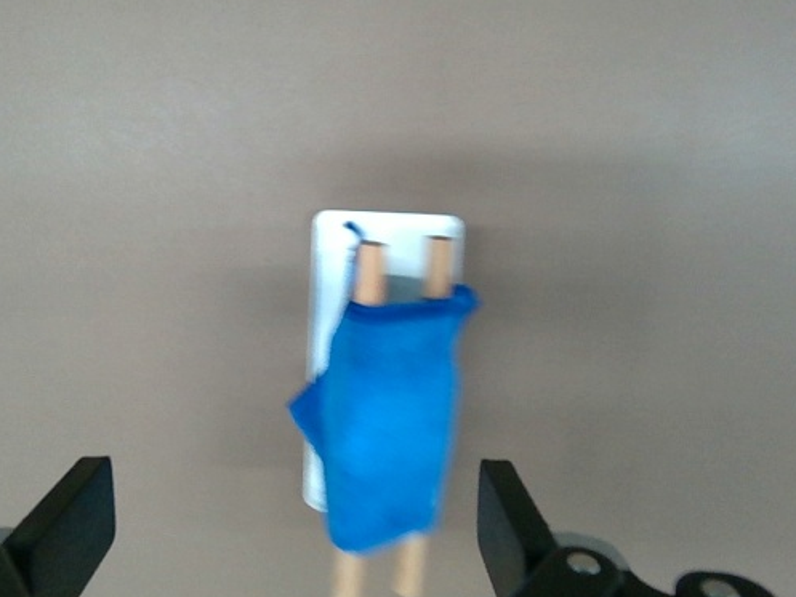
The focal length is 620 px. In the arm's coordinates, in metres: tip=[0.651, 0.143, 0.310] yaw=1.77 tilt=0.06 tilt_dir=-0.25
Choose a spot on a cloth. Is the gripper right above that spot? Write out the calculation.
Cloth: at (378, 415)
Where the gripper would land: (331, 288)
Gap right in the image ~ 0.029 m
Gap up in the image ~ -0.053 m
Image right, in the arm's axes = (cos(yaw), sin(yaw)) = (cos(1.77), sin(1.77)) = (-0.198, 0.980)
Image up, in the arm's axes = (-sin(yaw), cos(yaw)) = (-0.980, -0.198)
Move = gap right * image right + gap up * image up = 0.029 * (-0.198, 0.980) + (-0.053) * (-0.980, -0.198) = (0.046, 0.039) m
Goal = tip + move = (0.651, 0.143) + (0.046, 0.039) = (0.697, 0.182) m
Length of the move = sqrt(0.046**2 + 0.039**2) = 0.060 m
Lined up (within 0.02 m)? 0.060 >= 0.02, so no
